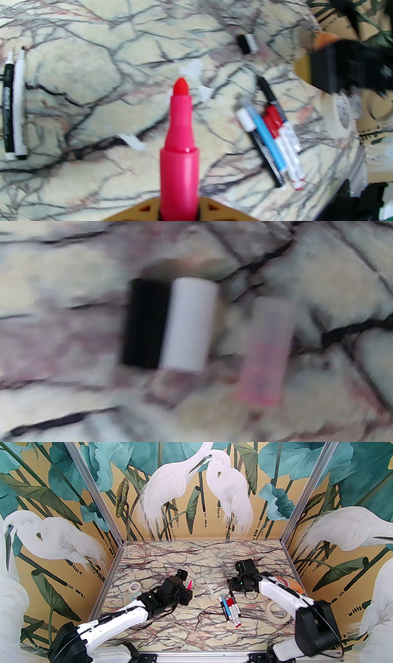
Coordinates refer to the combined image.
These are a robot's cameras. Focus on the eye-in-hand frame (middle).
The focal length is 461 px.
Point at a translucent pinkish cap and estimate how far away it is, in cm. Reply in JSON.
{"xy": [266, 362], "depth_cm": 15.8}
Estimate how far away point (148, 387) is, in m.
0.17
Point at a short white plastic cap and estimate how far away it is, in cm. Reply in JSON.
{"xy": [189, 325], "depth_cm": 15.3}
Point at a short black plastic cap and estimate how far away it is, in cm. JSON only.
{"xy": [144, 324], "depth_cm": 15.7}
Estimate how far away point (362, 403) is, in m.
0.15
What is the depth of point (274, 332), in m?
0.16
